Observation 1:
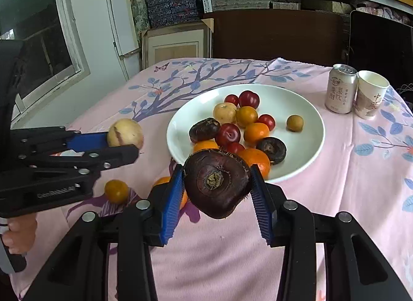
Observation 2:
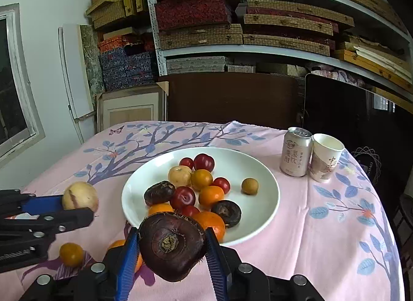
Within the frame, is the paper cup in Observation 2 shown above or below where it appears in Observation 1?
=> below
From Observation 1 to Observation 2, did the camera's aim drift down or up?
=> up
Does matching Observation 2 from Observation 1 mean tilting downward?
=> no
